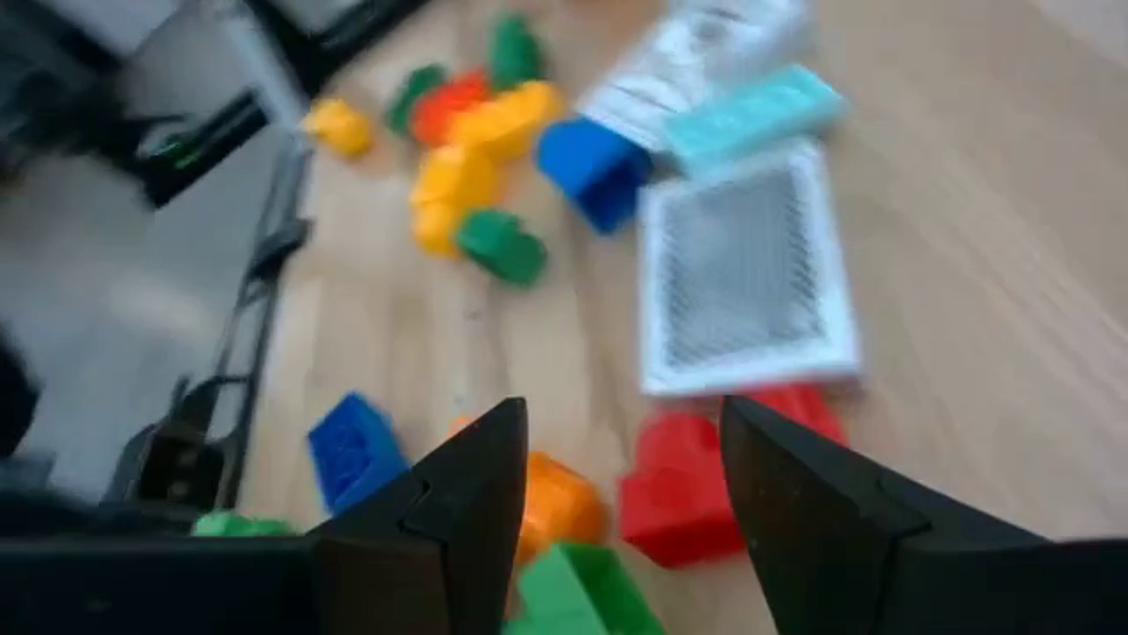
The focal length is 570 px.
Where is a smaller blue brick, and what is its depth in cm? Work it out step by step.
Pixel: (355, 448)
Opposite edges: (315, 467), (391, 429)
Span in pixels = √((391 - 315)² + (467 - 429)²) = 85 px
True span ≈ 3.7 cm
Depth = focal length × true span / span in pixels = 570 × 3.7 / 85 = 24.8 cm
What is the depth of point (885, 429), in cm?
16.3
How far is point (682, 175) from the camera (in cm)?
24.5
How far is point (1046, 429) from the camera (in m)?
0.14
